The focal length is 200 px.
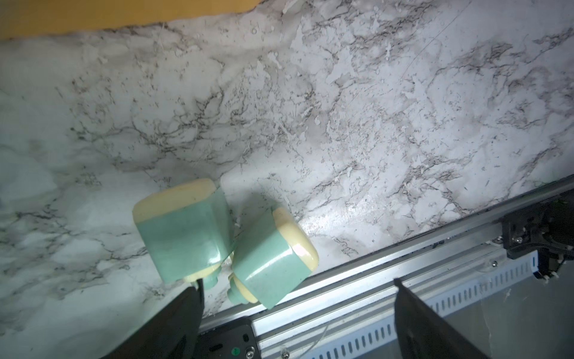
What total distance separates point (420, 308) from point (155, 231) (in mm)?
163

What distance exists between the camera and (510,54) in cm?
28.4

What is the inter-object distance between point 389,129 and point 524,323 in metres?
0.424

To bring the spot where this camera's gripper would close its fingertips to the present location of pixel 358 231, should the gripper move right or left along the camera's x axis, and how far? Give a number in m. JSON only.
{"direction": "right", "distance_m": 0.087}

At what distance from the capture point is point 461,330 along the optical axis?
322mm

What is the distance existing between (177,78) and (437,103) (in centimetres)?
31.9

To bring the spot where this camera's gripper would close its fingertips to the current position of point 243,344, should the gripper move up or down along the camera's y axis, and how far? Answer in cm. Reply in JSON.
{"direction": "down", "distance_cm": 13.3}

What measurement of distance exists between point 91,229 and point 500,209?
538 millimetres

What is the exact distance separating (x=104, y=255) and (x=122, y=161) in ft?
0.310

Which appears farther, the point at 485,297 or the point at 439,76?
the point at 485,297

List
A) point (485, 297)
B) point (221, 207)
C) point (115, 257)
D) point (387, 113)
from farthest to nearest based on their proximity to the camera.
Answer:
point (485, 297) > point (387, 113) > point (115, 257) > point (221, 207)

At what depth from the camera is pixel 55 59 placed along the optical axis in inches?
7.26

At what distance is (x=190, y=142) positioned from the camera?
0.215m

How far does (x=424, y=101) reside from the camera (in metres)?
0.265

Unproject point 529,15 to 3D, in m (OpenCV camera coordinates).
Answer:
(0.333, -0.222, 0.283)

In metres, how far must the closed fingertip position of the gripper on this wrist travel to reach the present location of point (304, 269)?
0.079

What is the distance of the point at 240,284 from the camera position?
16.8 cm

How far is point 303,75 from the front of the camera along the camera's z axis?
23.1 centimetres

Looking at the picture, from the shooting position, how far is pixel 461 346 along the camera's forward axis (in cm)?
6.1

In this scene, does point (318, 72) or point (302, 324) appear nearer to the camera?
point (318, 72)

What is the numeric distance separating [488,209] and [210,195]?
1.292 feet

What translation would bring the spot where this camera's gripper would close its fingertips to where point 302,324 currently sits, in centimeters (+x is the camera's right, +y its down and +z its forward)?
(1.2, 12.6, 17.3)

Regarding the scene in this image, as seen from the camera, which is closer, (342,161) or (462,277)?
(342,161)

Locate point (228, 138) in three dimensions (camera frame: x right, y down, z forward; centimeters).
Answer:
(-7.1, -4.6, 22.2)

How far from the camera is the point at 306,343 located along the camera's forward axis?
26.8 cm

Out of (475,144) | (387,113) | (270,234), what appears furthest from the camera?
(475,144)

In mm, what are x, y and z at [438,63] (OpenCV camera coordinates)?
(190, -147, 263)
